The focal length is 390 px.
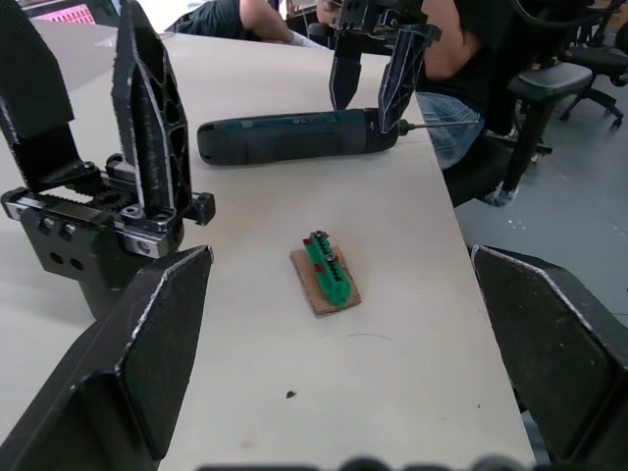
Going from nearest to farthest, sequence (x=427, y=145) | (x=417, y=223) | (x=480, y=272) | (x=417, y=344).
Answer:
(x=480, y=272) < (x=417, y=344) < (x=417, y=223) < (x=427, y=145)

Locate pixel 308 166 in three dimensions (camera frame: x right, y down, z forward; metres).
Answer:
(-0.005, -0.058, 0.329)

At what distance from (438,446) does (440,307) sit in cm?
7.5

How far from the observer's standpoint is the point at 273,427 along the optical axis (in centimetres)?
15.3

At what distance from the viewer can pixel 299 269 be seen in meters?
0.22

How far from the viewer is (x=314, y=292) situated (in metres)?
0.21

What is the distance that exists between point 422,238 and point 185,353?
0.20 metres

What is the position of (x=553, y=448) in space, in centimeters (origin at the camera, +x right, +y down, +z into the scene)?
(4.4, 3.9, 7.0)

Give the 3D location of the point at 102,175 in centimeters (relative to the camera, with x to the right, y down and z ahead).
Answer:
(-9.7, -2.7, 17.8)

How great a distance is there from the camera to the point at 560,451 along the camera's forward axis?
0.07 m

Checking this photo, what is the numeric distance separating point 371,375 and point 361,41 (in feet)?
0.94

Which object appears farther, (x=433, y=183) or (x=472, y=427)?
(x=433, y=183)

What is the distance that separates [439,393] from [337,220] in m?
0.13

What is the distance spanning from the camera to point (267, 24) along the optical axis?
95.4 centimetres

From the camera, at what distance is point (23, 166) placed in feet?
0.50

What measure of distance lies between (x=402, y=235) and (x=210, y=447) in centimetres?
16.9

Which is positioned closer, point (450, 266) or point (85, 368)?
point (85, 368)

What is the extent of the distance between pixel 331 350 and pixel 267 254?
0.08m

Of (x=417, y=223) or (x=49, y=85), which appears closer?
(x=49, y=85)

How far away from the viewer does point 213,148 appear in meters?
0.30

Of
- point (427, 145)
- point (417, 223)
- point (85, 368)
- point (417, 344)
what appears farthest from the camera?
point (427, 145)

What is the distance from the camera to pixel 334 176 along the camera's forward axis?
0.32 m

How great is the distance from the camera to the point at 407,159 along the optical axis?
34.8 cm
